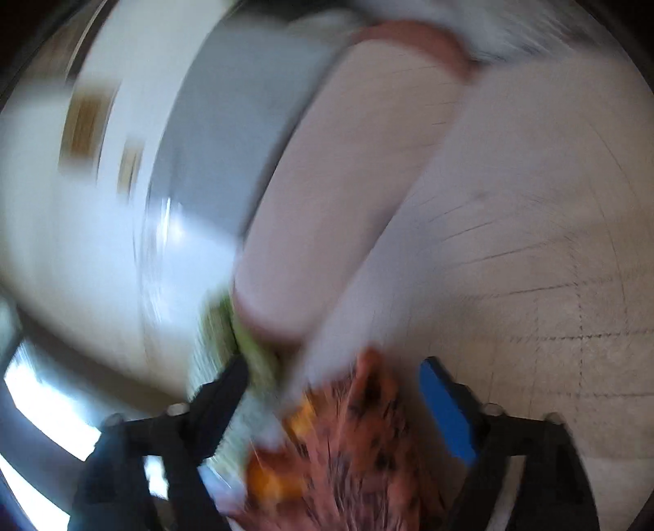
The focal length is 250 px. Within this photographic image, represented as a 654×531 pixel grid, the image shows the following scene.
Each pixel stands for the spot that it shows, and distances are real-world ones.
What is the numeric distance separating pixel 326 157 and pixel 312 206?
89mm

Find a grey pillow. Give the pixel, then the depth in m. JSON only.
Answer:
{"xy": [237, 123], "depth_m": 0.437}

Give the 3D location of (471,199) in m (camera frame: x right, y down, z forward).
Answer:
(0.140, -0.087, 0.213)

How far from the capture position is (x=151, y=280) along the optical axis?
0.813 meters

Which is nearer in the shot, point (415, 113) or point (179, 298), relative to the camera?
point (415, 113)

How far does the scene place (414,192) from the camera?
33.2 centimetres

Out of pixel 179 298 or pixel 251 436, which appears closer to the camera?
pixel 251 436

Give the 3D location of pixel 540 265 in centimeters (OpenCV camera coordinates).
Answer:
(14.3, -1.4, 12.7)

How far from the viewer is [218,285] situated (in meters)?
0.840

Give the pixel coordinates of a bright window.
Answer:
(49,409)

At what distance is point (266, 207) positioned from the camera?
1.587 ft

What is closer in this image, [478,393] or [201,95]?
[478,393]

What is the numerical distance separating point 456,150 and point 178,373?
4.932ft

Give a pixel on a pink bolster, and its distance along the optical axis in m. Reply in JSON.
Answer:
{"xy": [327, 184], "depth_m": 0.398}

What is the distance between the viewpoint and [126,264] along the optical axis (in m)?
0.762

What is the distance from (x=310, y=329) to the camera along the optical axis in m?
0.526

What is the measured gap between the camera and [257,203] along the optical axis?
53.9 centimetres

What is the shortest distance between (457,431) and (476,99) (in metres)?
0.393

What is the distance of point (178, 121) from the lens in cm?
44.1

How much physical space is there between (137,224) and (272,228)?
62.3 centimetres
